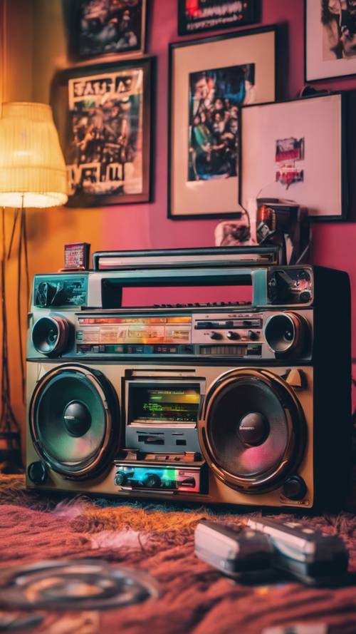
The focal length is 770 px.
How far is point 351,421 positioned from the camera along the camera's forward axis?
2010mm

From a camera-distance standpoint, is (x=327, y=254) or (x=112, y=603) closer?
(x=112, y=603)

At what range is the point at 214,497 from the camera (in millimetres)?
1762

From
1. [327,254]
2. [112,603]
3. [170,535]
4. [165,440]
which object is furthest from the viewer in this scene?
[327,254]

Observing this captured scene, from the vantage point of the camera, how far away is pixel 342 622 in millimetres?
1083

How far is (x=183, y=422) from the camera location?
6.02 ft

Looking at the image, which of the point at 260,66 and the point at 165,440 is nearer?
the point at 165,440

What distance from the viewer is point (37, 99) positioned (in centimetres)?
268

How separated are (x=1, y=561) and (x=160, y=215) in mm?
1367

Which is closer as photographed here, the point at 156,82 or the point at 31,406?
the point at 31,406

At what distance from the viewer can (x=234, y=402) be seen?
1.75m

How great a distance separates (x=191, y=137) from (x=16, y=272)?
29.8 inches

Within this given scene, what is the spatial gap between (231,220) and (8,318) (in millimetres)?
848

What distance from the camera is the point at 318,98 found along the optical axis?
220cm

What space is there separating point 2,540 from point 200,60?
5.21 ft

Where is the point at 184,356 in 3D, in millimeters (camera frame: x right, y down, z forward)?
(16, 93, 1827)

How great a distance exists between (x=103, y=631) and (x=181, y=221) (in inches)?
62.7

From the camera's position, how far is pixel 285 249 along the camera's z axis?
6.81 ft

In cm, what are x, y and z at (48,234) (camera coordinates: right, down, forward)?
(-44, -28, 263)

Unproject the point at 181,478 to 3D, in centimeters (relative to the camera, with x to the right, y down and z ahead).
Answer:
(1, 37, 177)

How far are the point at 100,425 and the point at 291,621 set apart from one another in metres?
0.87

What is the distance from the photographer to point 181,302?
242 centimetres

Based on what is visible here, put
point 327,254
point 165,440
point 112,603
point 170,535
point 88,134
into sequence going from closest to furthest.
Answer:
1. point 112,603
2. point 170,535
3. point 165,440
4. point 327,254
5. point 88,134
